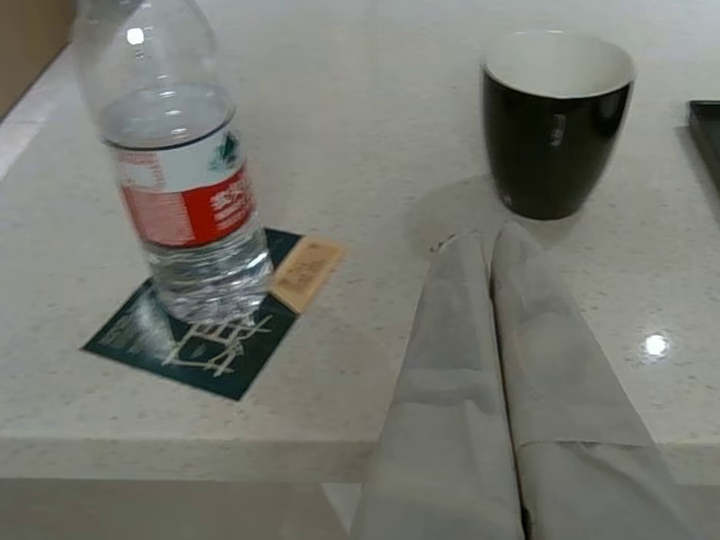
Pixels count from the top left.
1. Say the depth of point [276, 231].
46cm
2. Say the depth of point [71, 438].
36cm
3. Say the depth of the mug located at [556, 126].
40cm
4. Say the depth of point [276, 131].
56cm
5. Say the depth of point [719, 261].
43cm
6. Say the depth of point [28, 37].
231cm
